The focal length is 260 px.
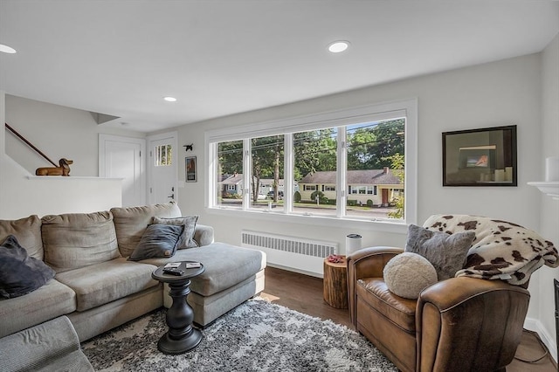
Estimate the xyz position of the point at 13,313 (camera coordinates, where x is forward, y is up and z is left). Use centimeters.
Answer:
(157, -76, 158)

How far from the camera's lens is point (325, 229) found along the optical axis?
3.24 meters

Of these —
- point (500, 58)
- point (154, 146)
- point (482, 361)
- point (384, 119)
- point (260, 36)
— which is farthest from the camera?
point (154, 146)

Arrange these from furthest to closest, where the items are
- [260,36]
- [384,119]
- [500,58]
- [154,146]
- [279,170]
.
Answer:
[154,146]
[279,170]
[384,119]
[500,58]
[260,36]

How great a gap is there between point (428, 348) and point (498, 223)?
1.01 m

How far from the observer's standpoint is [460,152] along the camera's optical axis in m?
2.42

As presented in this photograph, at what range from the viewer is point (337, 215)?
321 centimetres

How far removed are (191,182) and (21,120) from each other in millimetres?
2479

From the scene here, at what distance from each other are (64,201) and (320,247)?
3.38m

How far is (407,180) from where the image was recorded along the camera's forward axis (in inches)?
107

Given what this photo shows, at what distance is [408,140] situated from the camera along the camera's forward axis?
2.70 meters

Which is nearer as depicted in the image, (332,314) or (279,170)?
(332,314)

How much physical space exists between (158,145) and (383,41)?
15.1 ft

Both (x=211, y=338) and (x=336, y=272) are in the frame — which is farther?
(x=336, y=272)

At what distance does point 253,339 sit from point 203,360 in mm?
388

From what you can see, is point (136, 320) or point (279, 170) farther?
point (279, 170)

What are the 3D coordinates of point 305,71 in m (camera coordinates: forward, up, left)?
(2.47, 1.08, -0.24)

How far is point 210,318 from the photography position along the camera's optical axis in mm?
2119

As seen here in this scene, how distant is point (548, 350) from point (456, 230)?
1061 mm

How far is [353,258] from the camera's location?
211cm

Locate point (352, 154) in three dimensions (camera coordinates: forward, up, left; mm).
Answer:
(3143, 381, -871)

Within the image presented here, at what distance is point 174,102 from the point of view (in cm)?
344

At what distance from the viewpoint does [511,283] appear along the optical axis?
145cm
